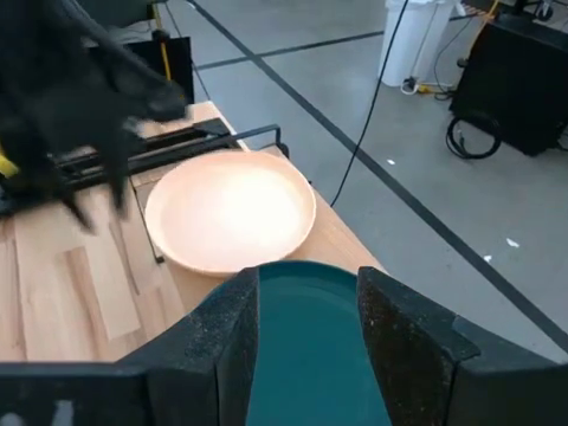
1. What depth would a depth sensor at the camera report for the spot at pixel [328, 208] in meters? A rough figure will do. Tell me briefly.
The depth of the spot at pixel [328, 208] is 0.5 meters.
2. What depth would a depth sensor at the camera report for the spot at pixel [446, 236] in meters? A rough figure will do. Tell me briefly.
The depth of the spot at pixel [446, 236] is 1.9 meters.
3. What depth would a depth sensor at the camera report for the spot at pixel [527, 134] in meters? A rough figure will do. Tell me briefly.
The depth of the spot at pixel [527, 134] is 2.3 meters.
4. What depth would a depth sensor at the camera report for the spot at pixel [56, 225] in meters? A rough figure will do. Tell me briefly.
The depth of the spot at pixel [56, 225] is 0.6 meters.
5. What depth would a depth sensor at the camera report for the spot at pixel [218, 212] in meters? A rough figure will do. Tell me briefly.
The depth of the spot at pixel [218, 212] is 0.4 meters.
6. What depth would a depth sensor at the camera report for the spot at pixel [431, 205] in meters? A rough figure will do. Tell me briefly.
The depth of the spot at pixel [431, 205] is 2.0 meters.
7. Could you estimate how far the spot at pixel [310, 140] is from the camera in meters? A rough figure will do. Use a full sentence.
Seen from the camera, the spot at pixel [310, 140] lies at a depth of 2.4 meters.
8. What is the Euclidean distance between the spot at pixel [218, 212] and the spot at pixel [310, 140] in meters? A rough figure will do. Use a full sentence.
In the real scene, the spot at pixel [218, 212] and the spot at pixel [310, 140] are separated by 2.0 meters, point to point.
